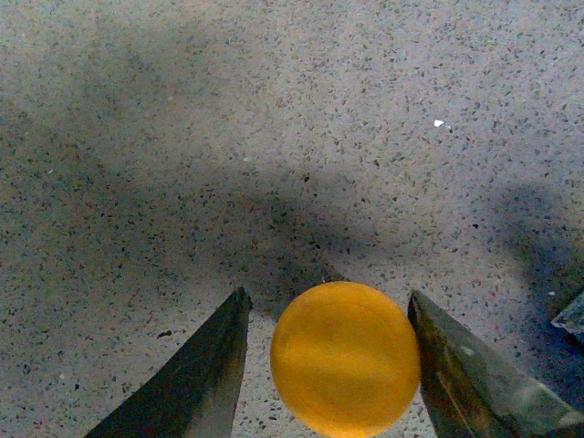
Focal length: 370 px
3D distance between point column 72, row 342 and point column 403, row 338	15.2 centimetres
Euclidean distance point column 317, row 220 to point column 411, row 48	10.9 centimetres
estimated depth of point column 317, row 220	17.3 centimetres
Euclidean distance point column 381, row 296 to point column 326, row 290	1.4 centimetres
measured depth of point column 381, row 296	9.4 centimetres
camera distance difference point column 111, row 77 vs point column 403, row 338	11.4 centimetres
